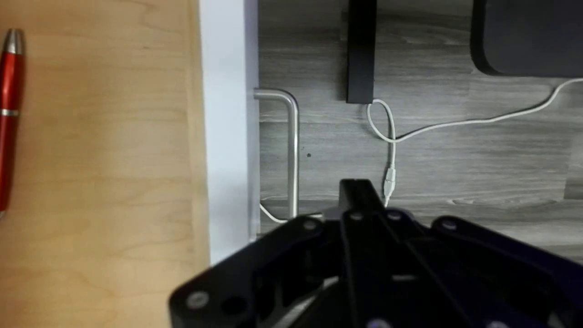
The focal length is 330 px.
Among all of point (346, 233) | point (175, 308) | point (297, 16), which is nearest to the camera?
point (175, 308)

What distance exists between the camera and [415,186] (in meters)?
0.995

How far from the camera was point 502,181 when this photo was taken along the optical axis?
1012 mm

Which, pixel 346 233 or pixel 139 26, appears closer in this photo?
pixel 346 233

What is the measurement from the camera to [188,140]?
23.9 centimetres

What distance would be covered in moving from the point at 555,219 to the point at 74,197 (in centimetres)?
126.7

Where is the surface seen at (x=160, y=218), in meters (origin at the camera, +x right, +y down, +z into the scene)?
(-0.098, 0.039, 0.246)

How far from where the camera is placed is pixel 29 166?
0.782 ft

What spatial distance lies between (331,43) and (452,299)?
90.0cm

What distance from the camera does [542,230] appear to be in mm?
1043

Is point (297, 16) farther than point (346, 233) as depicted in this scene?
Yes

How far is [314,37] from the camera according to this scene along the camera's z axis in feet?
2.930

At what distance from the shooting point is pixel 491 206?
1.022m

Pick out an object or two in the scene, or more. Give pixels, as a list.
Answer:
- white cable [437, 125]

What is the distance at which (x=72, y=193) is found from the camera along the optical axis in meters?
0.243

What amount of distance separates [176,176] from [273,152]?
2.301ft

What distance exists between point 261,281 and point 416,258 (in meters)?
0.045

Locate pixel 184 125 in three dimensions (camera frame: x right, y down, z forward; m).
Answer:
(-0.077, -0.028, 0.236)
